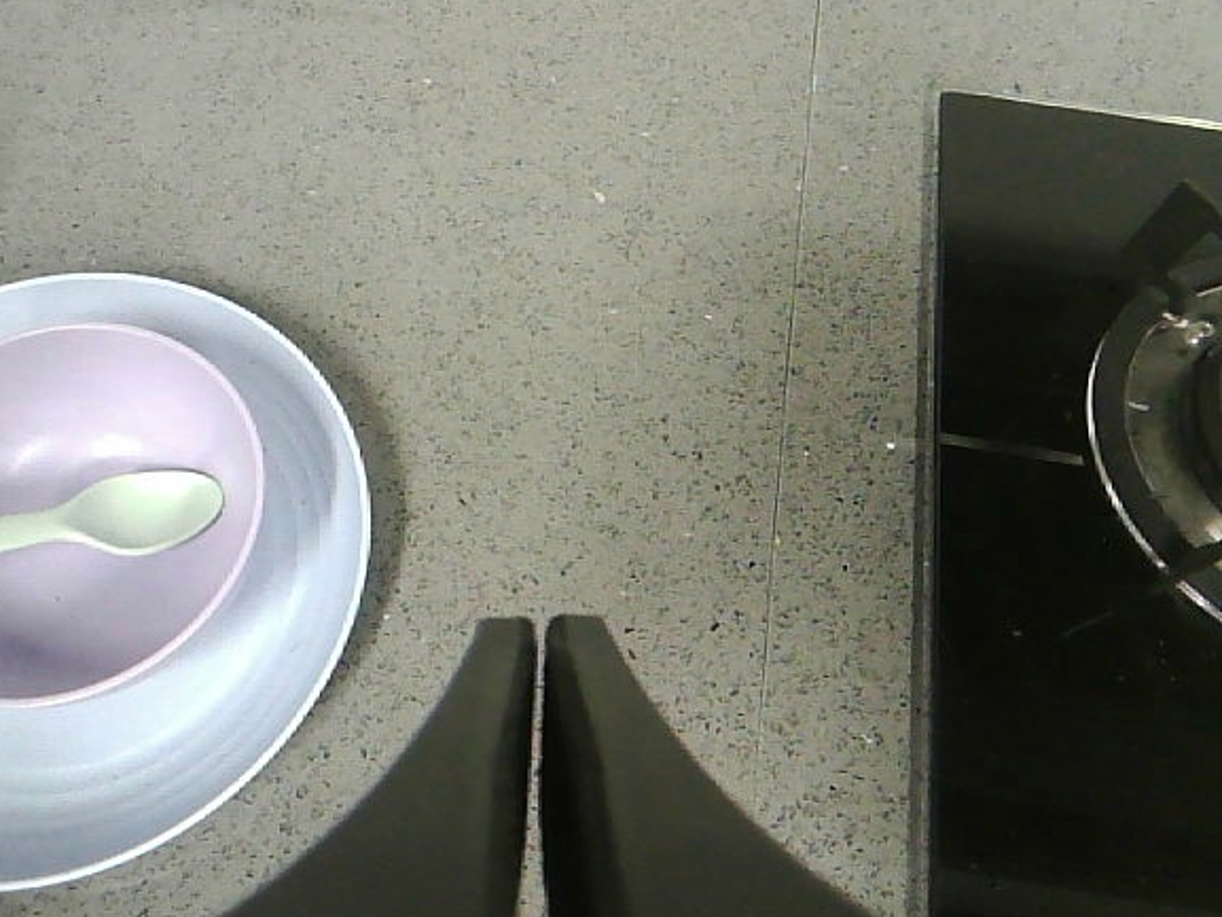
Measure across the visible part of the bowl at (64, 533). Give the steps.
True span ≈ 13.0 cm
Edge pixels: (64, 327), (64, 699)
Span in pixels = 699 − 327 = 372 px
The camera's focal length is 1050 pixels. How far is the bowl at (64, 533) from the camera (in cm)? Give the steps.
Distance from the camera = focal length × true span / span in pixels = 1050 × 13.0 / 372 = 36.7 cm
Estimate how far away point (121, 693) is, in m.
0.364
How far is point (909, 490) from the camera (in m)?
0.418
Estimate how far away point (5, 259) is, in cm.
45.0
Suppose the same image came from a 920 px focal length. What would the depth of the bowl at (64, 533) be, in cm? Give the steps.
Distance from the camera = focal length × true span / span in pixels = 920 × 13.0 / 372 = 32.2 cm
